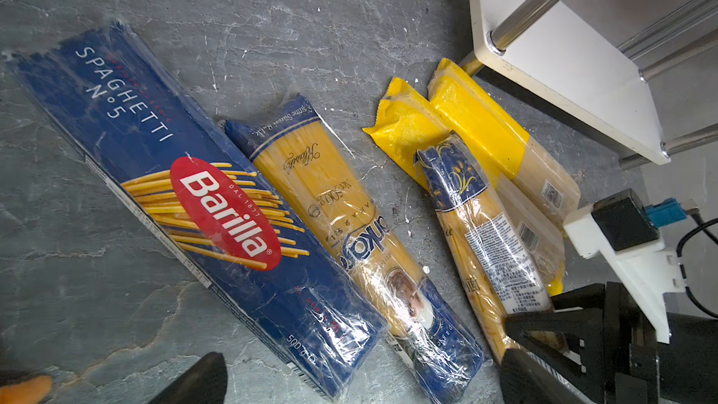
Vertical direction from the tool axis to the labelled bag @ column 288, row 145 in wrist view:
up
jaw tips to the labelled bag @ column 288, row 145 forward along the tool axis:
0.155 meters
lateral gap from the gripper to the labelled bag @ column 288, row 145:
0.057 meters left
